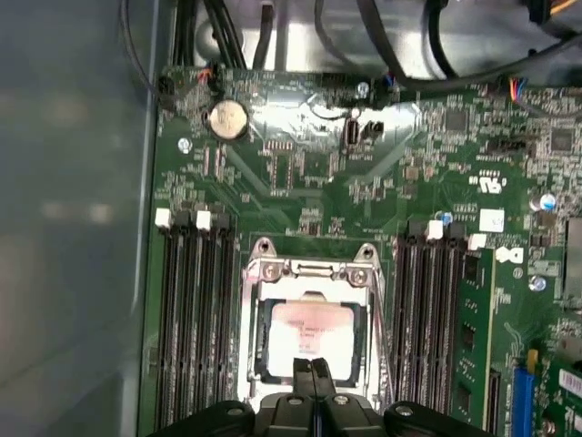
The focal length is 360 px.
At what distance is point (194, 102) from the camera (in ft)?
0.642

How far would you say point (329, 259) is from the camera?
0.193 m

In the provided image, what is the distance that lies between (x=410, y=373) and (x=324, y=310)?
0.059m

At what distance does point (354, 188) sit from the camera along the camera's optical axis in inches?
7.65

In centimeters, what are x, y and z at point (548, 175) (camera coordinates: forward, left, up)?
(19.3, -14.0, 2.6)

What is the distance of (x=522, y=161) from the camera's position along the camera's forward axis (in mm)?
194

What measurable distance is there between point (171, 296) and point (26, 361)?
82 mm

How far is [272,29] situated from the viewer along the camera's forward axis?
0.692 ft

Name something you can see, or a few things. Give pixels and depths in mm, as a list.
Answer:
- cpu cover (310, 270): 188 mm
- thin locking lever (379, 320): 191 mm

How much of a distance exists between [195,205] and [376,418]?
0.137 metres

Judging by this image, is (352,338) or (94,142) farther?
(352,338)

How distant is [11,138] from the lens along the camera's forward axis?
0.101 meters

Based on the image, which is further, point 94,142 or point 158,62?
point 158,62

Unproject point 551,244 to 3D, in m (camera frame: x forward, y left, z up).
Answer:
(0.192, -0.141, -0.012)

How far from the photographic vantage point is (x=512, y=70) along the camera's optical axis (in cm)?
18.3

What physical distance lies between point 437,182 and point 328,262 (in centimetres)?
7.3

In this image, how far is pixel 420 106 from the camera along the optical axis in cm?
19.5
